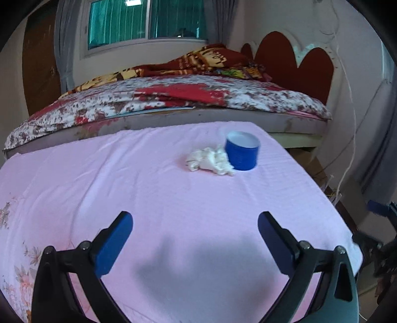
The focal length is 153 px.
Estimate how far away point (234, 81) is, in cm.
90.3
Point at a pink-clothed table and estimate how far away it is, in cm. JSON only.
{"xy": [174, 211], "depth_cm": 22.0}
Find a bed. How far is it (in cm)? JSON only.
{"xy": [174, 99], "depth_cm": 46.6}
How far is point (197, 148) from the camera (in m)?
0.349
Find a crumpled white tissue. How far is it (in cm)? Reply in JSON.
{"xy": [210, 162], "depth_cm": 27.0}
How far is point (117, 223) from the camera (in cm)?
9.2
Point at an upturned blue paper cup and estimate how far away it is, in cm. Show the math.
Location: (242, 154)
Edge pixels: (224, 148), (258, 154)
Span in the image = √((258 - 224)² + (154 - 148)²) = 35 px
Actual span ≈ 6.8 cm
Depth = focal length · actual span / span in the image = 153 · 6.8 / 35 = 29.7 cm
